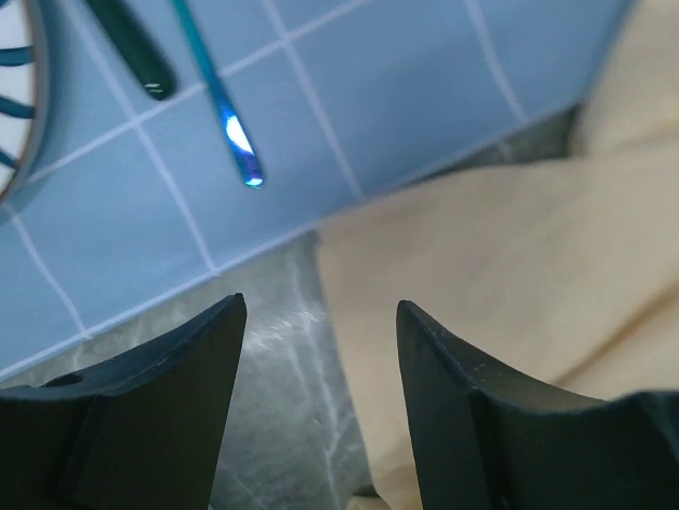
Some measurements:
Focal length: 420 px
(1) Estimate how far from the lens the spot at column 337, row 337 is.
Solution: 0.233 metres.
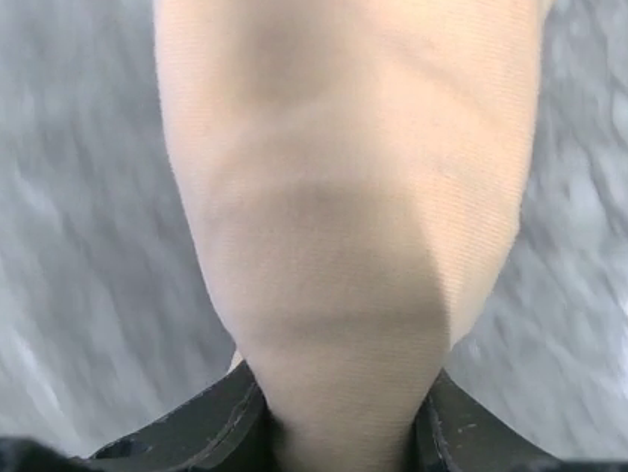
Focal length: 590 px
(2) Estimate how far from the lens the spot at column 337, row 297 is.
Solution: 0.082 metres.
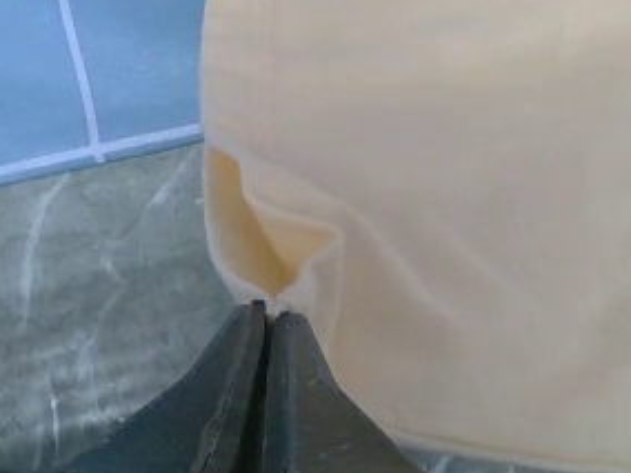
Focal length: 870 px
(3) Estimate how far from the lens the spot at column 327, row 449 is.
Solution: 0.087 metres.
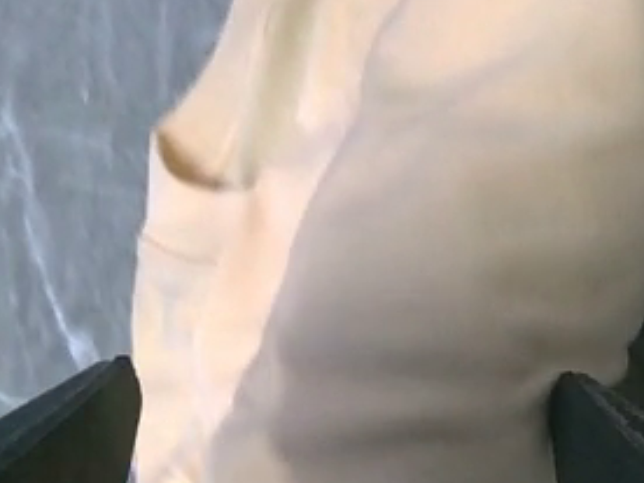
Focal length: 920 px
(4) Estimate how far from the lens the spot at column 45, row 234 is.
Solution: 0.389 metres.
